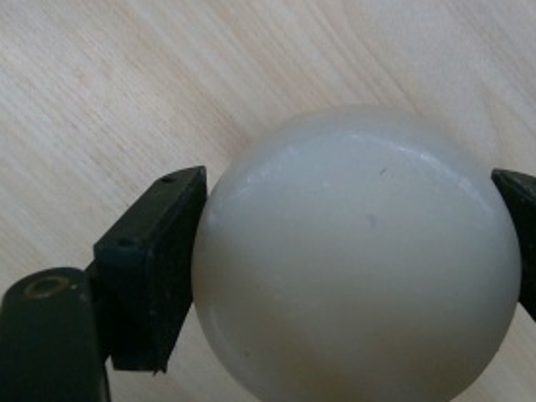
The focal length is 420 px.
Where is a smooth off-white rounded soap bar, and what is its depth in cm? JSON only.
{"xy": [357, 252], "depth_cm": 7.7}
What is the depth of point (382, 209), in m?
0.076
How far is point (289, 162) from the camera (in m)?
0.077
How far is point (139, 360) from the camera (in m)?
0.070
